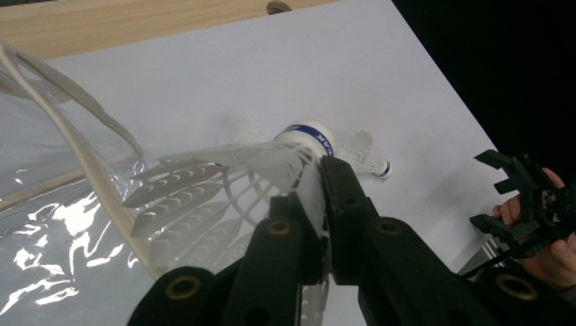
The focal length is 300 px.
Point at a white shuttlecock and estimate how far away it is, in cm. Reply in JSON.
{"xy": [356, 152], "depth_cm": 44.1}
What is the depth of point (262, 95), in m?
0.42
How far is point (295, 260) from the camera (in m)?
0.06
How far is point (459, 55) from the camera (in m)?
0.65
